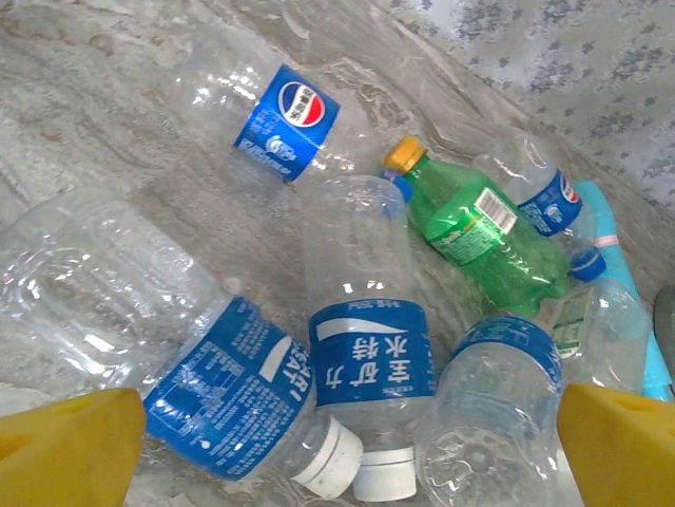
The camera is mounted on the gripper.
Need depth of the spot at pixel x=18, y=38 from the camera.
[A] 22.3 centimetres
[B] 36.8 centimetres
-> [A]
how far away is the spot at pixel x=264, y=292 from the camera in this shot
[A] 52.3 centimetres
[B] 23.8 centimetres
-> [B]
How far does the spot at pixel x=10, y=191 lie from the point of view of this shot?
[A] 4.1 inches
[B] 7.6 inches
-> [B]
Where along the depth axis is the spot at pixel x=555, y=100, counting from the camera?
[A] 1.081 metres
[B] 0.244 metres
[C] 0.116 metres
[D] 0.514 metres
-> [D]
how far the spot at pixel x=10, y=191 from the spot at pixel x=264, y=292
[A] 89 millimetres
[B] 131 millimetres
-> [B]
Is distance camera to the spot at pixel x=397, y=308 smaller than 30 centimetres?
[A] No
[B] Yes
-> [B]
